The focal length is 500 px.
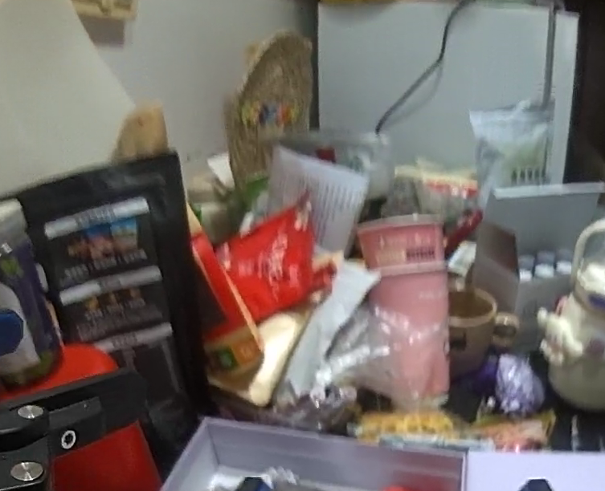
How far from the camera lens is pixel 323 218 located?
0.55m

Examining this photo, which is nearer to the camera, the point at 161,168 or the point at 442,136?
the point at 161,168

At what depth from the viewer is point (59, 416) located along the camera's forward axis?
0.12 metres

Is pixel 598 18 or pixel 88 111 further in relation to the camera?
pixel 598 18

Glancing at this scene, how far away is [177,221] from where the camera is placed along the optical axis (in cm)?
38.7

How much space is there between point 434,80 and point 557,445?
0.73 metres

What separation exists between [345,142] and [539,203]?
24.3cm

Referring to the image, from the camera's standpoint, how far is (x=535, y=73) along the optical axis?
0.83 m

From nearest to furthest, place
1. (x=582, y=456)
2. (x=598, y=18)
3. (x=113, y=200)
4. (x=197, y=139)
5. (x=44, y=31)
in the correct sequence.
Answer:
(x=582, y=456) < (x=113, y=200) < (x=44, y=31) < (x=197, y=139) < (x=598, y=18)

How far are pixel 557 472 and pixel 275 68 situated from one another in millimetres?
579

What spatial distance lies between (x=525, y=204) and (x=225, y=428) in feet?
1.35

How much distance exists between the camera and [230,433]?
39.5 centimetres

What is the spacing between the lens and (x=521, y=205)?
537mm

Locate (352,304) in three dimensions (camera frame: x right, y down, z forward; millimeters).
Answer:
(43, 51, 426)

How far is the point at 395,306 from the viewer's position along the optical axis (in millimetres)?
432

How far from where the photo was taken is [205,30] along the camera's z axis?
2.505ft

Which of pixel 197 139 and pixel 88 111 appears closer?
pixel 88 111

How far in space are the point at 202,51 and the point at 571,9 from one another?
3.36m

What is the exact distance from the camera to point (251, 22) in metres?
0.89

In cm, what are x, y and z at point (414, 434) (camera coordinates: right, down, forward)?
(8.7, 14.9, 36.5)

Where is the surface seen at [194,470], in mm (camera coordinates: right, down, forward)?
(-96, 182, 377)

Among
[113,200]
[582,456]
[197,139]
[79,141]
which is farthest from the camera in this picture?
[197,139]

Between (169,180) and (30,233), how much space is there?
0.395 feet
